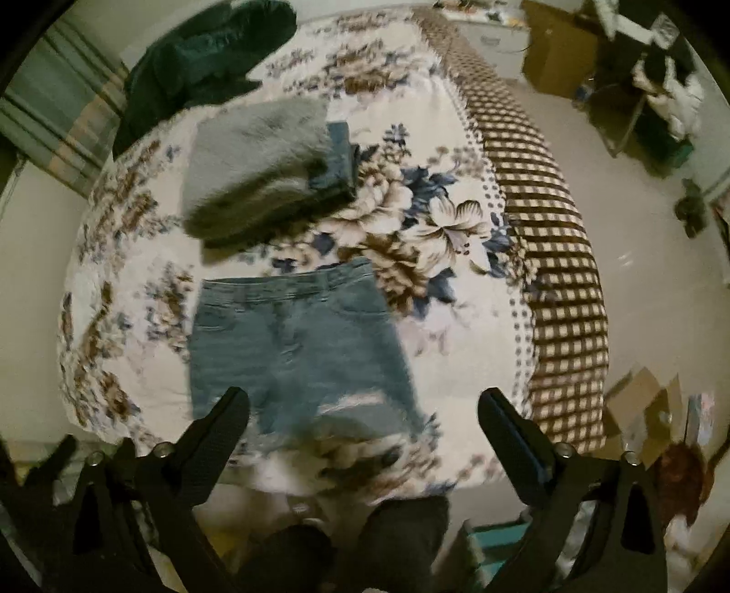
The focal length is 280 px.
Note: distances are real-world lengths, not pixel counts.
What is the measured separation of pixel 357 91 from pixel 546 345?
0.735 metres

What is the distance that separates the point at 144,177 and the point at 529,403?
1.240 meters

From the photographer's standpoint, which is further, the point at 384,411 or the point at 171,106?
the point at 171,106

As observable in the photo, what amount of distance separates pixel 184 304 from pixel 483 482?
67.8 cm

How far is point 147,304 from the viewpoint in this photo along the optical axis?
0.550 metres

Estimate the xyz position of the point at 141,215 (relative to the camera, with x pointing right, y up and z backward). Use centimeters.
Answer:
(-68.1, 28.7, -63.3)

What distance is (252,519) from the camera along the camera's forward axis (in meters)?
0.848

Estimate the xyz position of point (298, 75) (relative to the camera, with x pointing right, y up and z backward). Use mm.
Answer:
(-211, 774, -672)

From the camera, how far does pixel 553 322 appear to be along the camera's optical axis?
38.3 cm

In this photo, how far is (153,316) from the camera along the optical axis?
1.768 ft

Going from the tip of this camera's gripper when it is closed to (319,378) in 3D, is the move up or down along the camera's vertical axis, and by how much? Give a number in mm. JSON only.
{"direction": "down", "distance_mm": 73}

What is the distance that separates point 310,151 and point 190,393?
506 mm

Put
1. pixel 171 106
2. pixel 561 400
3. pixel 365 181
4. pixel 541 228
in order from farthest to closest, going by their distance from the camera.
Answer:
pixel 171 106 > pixel 365 181 > pixel 541 228 > pixel 561 400

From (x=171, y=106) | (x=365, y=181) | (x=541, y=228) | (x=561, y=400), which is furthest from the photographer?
(x=171, y=106)

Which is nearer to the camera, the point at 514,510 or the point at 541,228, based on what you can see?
the point at 541,228

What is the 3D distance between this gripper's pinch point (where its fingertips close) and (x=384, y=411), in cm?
31.5

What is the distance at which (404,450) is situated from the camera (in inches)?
16.11

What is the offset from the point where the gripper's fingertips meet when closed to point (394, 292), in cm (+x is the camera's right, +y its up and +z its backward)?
(5.1, 6.3, -31.3)

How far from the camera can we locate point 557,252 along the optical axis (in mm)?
401

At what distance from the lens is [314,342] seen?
444mm

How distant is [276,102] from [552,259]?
0.551 metres

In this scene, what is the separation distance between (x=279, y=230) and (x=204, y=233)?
5.92 inches

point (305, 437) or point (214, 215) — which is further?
point (305, 437)

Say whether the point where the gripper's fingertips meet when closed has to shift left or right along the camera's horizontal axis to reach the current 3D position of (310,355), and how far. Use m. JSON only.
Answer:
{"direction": "left", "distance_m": 0.083}

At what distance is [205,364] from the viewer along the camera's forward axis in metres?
0.483

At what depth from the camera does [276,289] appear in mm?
479

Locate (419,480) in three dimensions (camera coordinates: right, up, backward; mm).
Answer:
(94, -283, -397)
